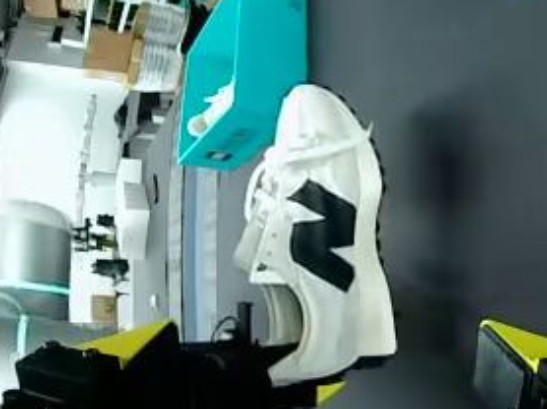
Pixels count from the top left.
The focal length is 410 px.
Pushing the shoe @ <313, 195> to the teal shoebox @ <252, 42> moves it, in depth from the camera, farther
In this shot, the vertical image direction of the teal shoebox @ <252, 42> with respect to the shoe @ <313, 195> is up.
